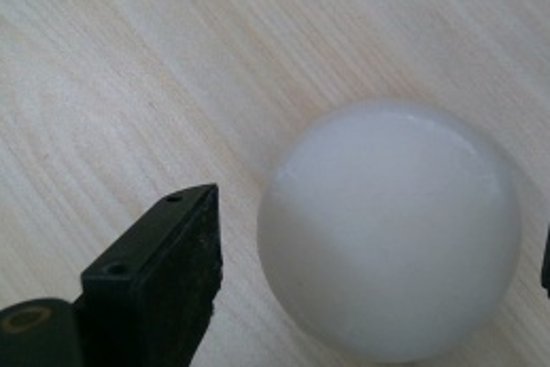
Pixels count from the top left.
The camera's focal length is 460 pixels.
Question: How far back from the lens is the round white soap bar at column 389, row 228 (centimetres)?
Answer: About 10.7 centimeters.

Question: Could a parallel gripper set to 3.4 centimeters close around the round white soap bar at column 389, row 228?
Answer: Nope.

